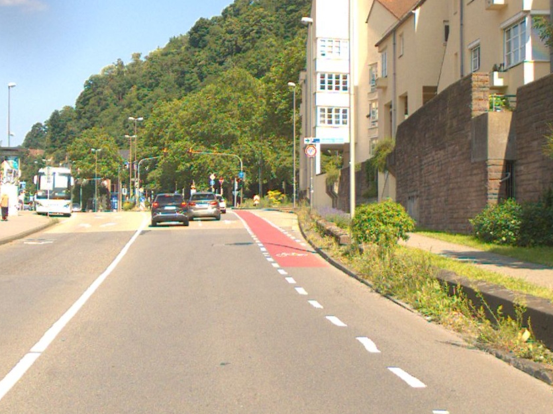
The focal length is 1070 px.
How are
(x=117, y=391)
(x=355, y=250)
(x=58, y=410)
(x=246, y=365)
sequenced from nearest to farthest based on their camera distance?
(x=58, y=410) < (x=117, y=391) < (x=246, y=365) < (x=355, y=250)

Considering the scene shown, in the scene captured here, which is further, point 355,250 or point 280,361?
point 355,250

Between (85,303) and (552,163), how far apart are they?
13844 millimetres

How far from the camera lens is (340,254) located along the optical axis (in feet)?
81.7

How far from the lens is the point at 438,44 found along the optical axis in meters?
52.0

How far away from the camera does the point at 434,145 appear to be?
34712 millimetres

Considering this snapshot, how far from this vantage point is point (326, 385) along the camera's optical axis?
894 cm

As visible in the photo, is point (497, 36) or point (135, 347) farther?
point (497, 36)

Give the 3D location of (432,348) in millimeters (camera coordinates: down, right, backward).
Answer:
(1406, 1625, -11308)

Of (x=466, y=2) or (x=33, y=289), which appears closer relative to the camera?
(x=33, y=289)

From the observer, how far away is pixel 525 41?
36.1m

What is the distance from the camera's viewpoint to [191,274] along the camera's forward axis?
20659 millimetres

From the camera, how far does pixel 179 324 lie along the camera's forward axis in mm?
13004

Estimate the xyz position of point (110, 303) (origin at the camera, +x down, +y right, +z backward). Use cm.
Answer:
(132, -238, -1519)

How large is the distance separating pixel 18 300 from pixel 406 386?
8388mm

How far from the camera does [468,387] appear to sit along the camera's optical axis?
904 centimetres

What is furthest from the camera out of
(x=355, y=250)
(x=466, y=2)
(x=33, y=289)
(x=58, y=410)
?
(x=466, y=2)

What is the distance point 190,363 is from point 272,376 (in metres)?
1.06

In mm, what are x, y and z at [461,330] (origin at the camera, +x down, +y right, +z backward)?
(1383, 2161, -12757)

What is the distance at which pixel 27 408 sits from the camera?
25.2ft

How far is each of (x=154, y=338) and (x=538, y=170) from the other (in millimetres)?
16797

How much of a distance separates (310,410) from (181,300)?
8.10 meters

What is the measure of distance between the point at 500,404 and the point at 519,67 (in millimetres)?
29257
